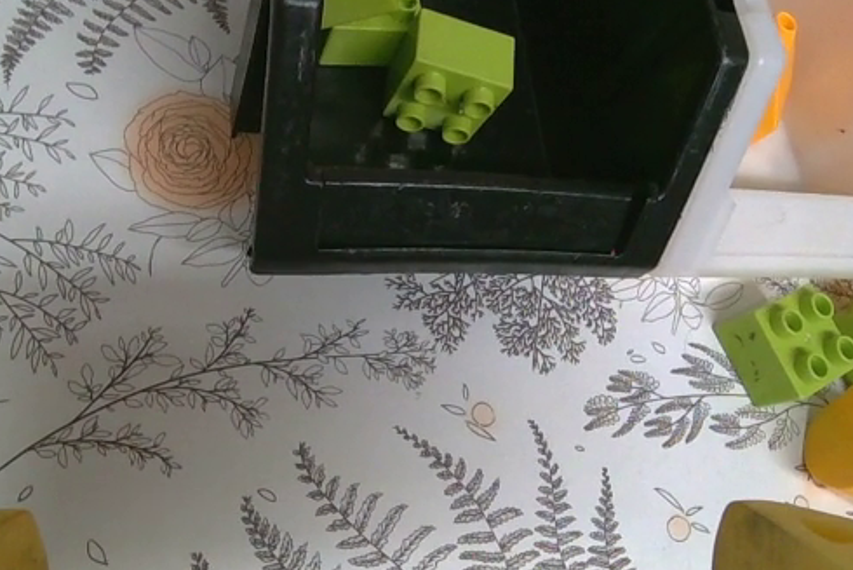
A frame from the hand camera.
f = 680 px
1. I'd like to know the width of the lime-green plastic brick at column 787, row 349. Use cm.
3.7 cm
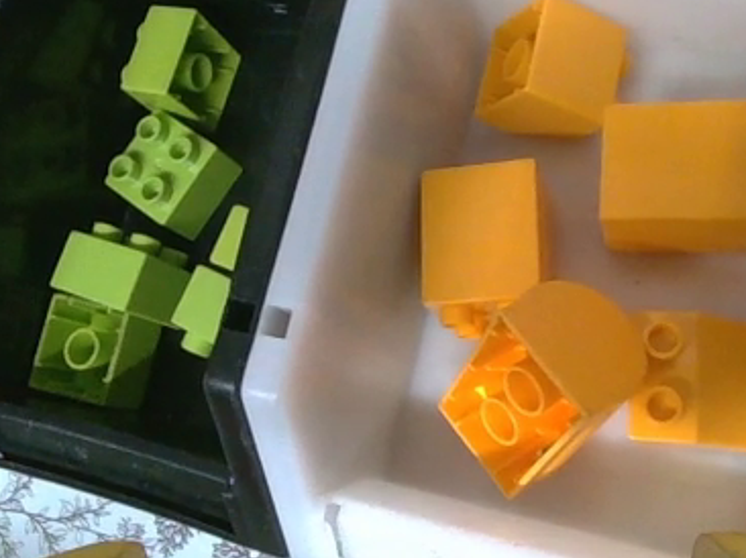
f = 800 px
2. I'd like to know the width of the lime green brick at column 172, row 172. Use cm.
3.6 cm
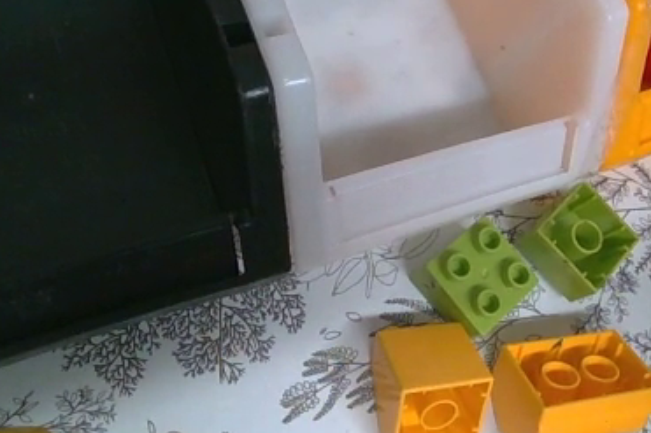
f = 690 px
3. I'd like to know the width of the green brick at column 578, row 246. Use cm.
3.7 cm
